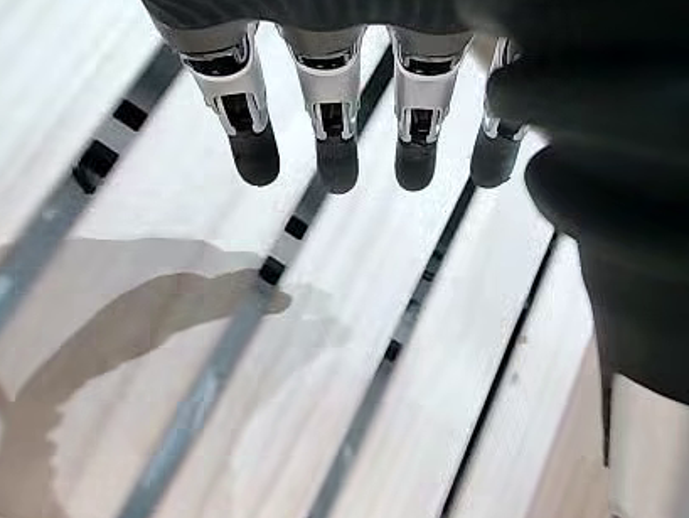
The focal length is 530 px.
Give the depth of the spot at (x=138, y=274) relative to the camera.
=> The spot at (x=138, y=274) sits about 18.2 cm away.
Is the spot at (x=69, y=167) nearer than 30 cm to the camera or not? Return a boolean.
=> True
Can you tell how far the spot at (x=170, y=110) is from the camera?
=> 19.2 cm, roughly.
From this vantage point, how far off is the spot at (x=174, y=181)?
=> It's about 19.0 cm away.
Give the depth of the spot at (x=80, y=292) relative to the camera.
=> Close to 17.2 cm.
Give the depth of the spot at (x=49, y=4) relative to the camera.
=> I'd say 17.4 cm.
What is the depth value of the spot at (x=204, y=402)?
=> Looks like 19.1 cm.
